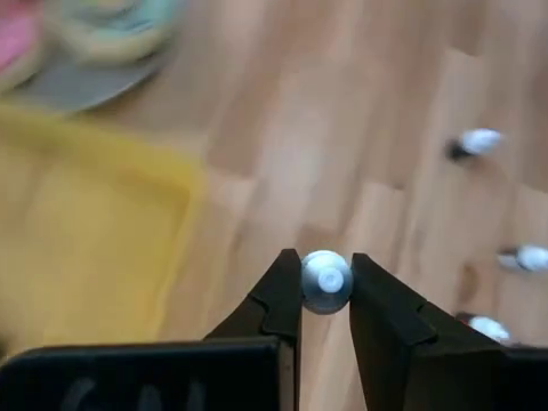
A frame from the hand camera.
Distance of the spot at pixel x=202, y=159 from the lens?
27.6 cm from the camera.
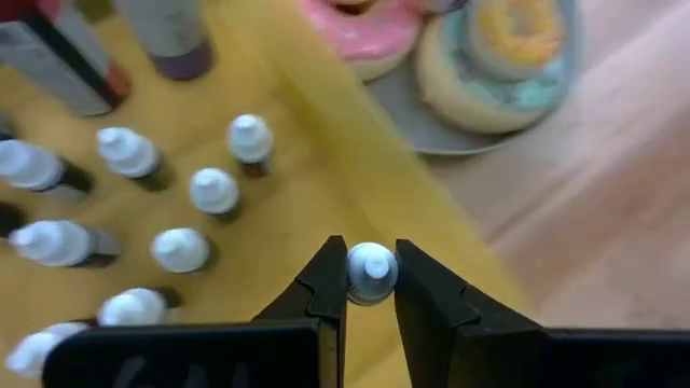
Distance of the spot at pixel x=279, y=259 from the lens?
17.6 cm from the camera.
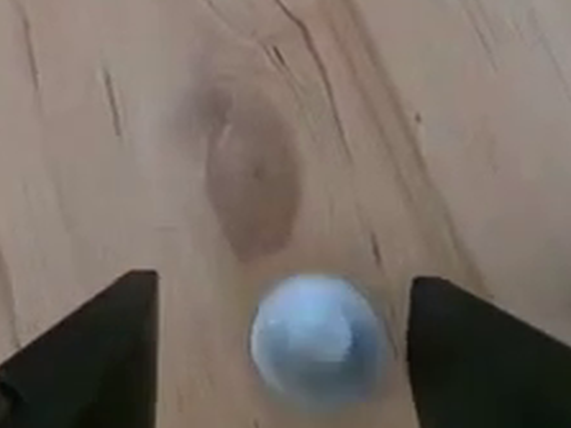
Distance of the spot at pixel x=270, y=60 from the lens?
15.1 cm from the camera.
